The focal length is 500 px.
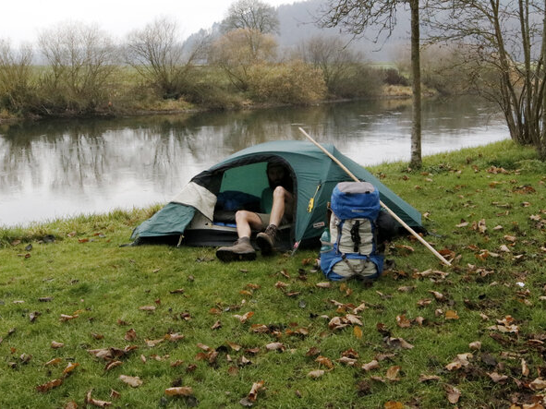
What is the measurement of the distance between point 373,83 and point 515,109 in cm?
3465

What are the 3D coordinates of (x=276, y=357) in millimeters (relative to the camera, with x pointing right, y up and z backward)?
(27, -1099, -3553)

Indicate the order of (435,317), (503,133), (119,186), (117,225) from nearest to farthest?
(435,317), (117,225), (119,186), (503,133)

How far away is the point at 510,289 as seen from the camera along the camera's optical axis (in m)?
4.29

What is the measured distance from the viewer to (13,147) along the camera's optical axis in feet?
64.3

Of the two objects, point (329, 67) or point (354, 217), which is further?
point (329, 67)

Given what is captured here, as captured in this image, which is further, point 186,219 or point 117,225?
point 117,225

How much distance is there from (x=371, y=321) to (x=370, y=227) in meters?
1.09

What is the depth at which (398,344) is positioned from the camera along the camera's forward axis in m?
3.59

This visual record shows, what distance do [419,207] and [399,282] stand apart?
2832 mm

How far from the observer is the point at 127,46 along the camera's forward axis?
34.4 m

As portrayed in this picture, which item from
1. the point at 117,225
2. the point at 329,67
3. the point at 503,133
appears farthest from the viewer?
the point at 329,67

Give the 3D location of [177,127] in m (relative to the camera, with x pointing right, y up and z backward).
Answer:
(-4.91, 3.96, -25.67)

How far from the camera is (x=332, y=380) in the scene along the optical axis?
10.6 feet

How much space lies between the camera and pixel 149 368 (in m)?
3.45

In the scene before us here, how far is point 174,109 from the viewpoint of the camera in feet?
113

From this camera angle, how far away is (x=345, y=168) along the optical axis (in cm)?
609

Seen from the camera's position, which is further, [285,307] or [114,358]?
[285,307]

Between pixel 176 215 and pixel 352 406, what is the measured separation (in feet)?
12.4

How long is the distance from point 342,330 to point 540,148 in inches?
313

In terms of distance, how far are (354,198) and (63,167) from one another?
42.9 feet

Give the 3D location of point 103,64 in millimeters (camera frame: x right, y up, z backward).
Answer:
(-10699, 8890, -31555)

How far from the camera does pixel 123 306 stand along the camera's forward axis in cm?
449
